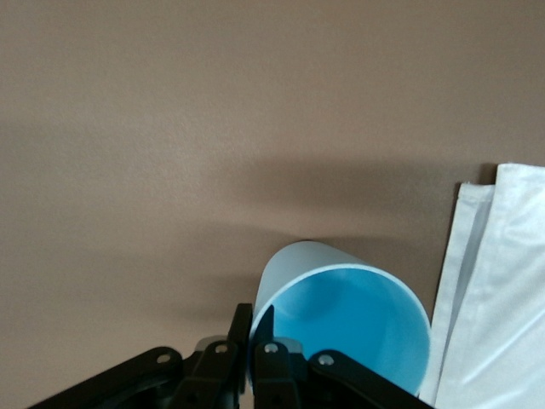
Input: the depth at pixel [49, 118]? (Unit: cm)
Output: 21.2 centimeters
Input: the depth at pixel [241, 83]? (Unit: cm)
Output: 20.7 centimeters
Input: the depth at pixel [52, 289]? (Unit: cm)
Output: 22.4 centimeters
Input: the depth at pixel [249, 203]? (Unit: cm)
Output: 21.5 centimeters
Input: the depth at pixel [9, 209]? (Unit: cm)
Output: 21.9 centimeters
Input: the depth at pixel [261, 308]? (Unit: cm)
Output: 13.7 centimeters
